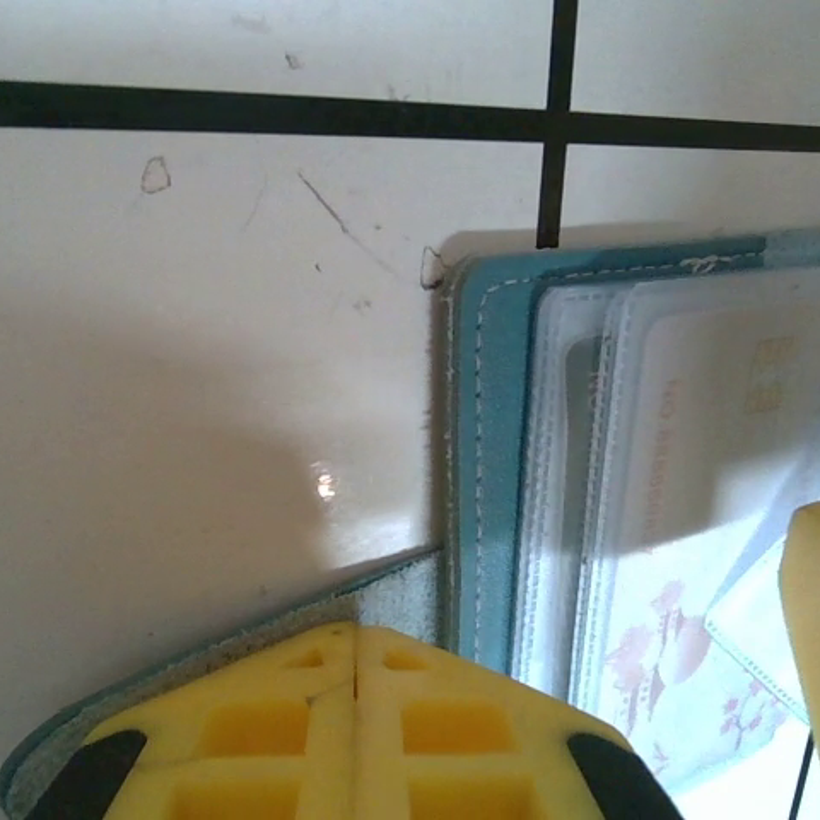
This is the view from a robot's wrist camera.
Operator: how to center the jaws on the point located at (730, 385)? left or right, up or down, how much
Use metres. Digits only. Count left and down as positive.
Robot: (-0.055, -0.033)
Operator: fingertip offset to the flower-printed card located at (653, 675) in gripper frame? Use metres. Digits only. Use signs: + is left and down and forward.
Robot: (-0.050, 0.016, 0.012)
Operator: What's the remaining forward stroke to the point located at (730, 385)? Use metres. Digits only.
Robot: 0.021
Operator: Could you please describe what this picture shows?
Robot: A teal, stitched card holder with clear plastic sleeves lies open on a pale tiled surface with dark grout lines, with yellow gripper parts in front of it.
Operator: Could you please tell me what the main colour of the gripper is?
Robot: Yellow
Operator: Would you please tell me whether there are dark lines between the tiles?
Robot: Yes, there are.
